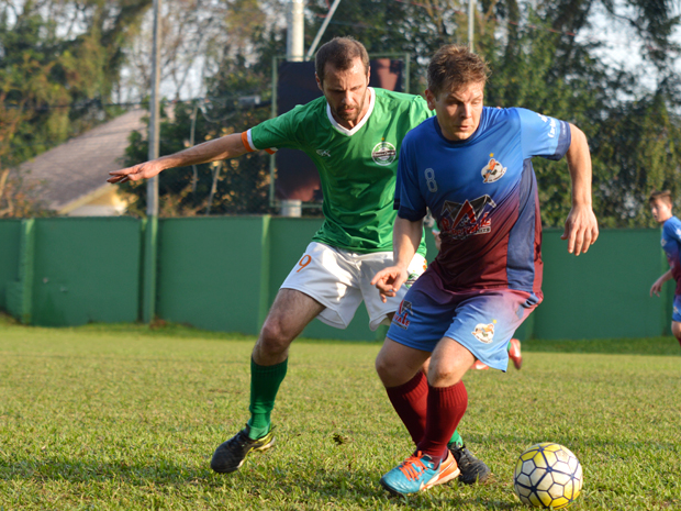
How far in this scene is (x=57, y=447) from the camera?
8.07 meters

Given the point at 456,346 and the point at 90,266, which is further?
the point at 90,266

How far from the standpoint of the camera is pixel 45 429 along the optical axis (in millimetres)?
9158

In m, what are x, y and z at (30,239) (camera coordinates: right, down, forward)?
(-7.20, -0.38, 34.13)

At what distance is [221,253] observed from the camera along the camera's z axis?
29721 millimetres

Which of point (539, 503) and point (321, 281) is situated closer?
point (539, 503)

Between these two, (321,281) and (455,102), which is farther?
(321,281)

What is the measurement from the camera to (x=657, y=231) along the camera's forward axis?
26933 mm

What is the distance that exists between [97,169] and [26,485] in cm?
5571

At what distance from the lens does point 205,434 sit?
29.2 feet

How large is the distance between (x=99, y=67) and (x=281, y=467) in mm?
56741

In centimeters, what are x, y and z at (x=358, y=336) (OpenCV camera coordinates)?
(35, 157, 2836)

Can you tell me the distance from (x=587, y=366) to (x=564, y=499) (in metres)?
12.9

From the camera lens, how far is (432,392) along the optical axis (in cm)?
632

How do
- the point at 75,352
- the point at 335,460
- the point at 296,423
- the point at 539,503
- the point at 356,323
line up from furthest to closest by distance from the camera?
1. the point at 356,323
2. the point at 75,352
3. the point at 296,423
4. the point at 335,460
5. the point at 539,503

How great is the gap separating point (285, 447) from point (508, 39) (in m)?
28.0

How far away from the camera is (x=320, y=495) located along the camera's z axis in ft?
20.7

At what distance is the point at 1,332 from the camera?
29474 millimetres

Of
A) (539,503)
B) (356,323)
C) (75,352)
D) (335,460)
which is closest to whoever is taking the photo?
(539,503)

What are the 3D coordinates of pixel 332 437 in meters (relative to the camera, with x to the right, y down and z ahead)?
(-0.05, 1.07, 8.65)

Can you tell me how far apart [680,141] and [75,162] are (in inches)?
1499

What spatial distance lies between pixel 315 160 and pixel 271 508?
280 cm

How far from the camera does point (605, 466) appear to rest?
735cm
